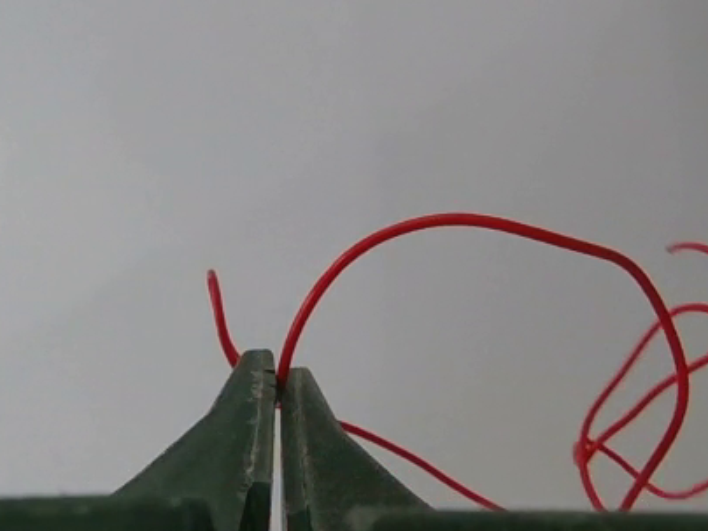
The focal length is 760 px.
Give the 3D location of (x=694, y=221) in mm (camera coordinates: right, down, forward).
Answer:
(207, -27, 482)

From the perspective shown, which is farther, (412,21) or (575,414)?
(575,414)

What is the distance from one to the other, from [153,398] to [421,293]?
7.72 inches

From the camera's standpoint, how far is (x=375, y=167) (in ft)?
1.576

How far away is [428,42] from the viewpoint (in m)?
0.466

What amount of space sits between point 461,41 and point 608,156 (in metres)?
0.114

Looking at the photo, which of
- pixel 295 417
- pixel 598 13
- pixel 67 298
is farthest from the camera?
pixel 67 298

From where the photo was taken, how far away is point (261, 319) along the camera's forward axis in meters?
0.499

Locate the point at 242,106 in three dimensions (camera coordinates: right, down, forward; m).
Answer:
(-0.071, -0.100, 0.474)

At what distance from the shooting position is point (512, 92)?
18.54 inches

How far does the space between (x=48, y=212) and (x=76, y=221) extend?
20 millimetres

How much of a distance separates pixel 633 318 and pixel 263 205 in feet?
0.804

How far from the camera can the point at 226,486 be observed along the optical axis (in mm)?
83

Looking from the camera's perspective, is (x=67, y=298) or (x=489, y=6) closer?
(x=489, y=6)

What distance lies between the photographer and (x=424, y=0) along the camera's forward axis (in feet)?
1.514

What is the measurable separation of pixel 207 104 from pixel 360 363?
19.5 centimetres

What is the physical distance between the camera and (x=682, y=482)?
51.5 centimetres

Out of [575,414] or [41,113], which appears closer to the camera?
[41,113]

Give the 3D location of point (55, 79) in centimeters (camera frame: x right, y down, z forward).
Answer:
(-19.2, -12.0, 47.2)

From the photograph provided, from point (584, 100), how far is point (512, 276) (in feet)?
0.375

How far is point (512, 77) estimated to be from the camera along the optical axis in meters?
0.469

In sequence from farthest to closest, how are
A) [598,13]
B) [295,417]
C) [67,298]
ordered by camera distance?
[67,298] → [598,13] → [295,417]

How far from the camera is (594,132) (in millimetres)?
474
